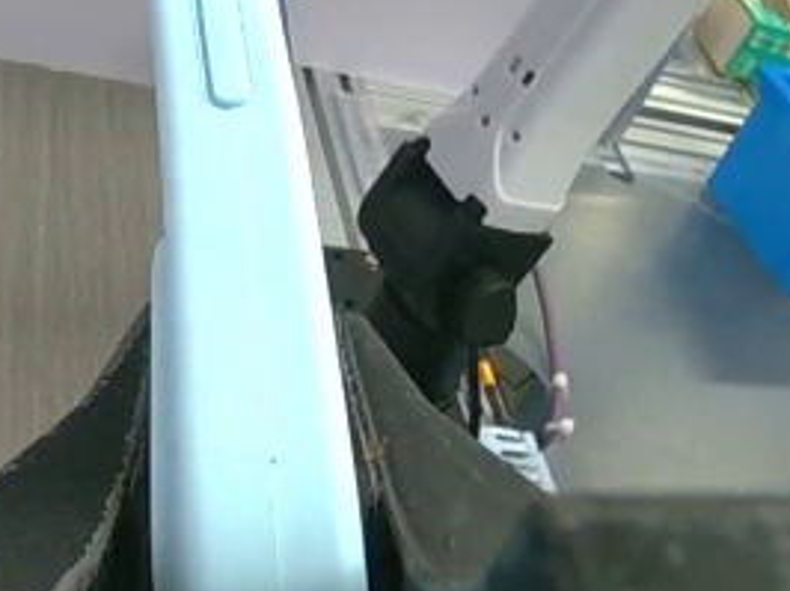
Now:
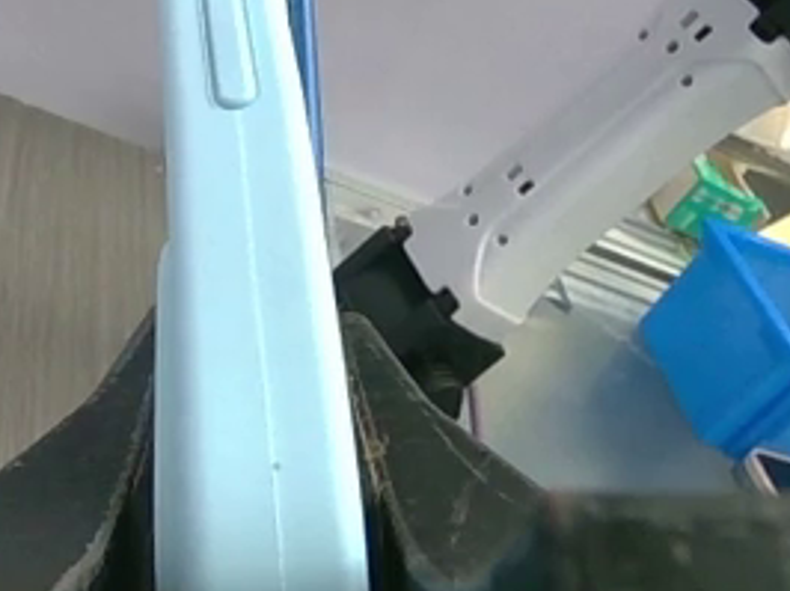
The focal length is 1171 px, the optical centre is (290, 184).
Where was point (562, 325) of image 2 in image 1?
[625, 196]
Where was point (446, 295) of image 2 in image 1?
[473, 202]
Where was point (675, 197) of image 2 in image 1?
[731, 45]
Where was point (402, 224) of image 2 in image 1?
[420, 137]
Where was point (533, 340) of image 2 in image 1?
[595, 216]
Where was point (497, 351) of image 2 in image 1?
[544, 241]
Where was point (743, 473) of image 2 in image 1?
out of view
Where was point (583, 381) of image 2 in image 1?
[655, 251]
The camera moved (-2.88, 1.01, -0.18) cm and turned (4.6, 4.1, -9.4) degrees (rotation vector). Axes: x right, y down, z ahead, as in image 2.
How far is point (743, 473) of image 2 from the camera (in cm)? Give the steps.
Same point in image 1: out of view, so can't triangulate
Depth by eye ≈ 85.5 cm
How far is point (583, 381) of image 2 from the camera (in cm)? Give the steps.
Same point in image 1: (655, 251)
Lens distortion: small
Without the rotation = (655, 251) rotated by (-4.6, -4.1, 9.4) degrees = (545, 395)
Parallax in x = 545 − 583 = -38 px
Pixels from centre = 545 − 290 = 255 px
Depth = (focal length × move right − pixels from centre × move ahead) / parallax = (1171 × (-2.88) − 255 × (-0.18)) / (-38) = (-3372.48 − (-45.9)) / (-38) = -3326.58 / (-38) = 87.5 cm
